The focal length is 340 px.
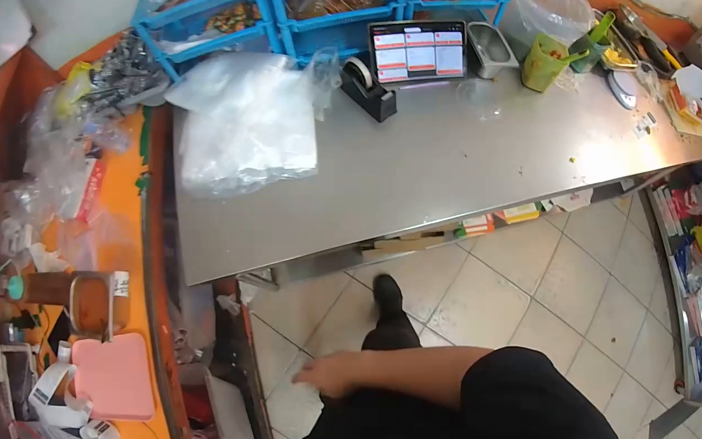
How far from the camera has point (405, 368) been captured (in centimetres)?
45.7

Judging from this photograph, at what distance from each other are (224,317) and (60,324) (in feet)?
2.58

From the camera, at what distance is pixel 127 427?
62.2cm

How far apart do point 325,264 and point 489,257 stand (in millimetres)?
769

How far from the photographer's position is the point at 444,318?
1.49m

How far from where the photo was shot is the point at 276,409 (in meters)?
1.39

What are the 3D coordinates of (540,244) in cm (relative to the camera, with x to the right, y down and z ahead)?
(93.2, 10.3, 150.1)

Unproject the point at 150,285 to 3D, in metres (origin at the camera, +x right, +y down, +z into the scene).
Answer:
(-0.492, 0.152, 0.724)

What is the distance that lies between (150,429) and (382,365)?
632mm

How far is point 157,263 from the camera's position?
76.2 cm

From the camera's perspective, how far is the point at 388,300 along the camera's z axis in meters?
1.38

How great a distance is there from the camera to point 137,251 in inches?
29.06

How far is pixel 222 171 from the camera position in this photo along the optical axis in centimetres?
74.0

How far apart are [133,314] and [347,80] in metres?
0.79

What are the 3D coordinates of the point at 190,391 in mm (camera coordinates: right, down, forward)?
(-657, 684, 1155)

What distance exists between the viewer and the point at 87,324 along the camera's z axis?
2.110 feet
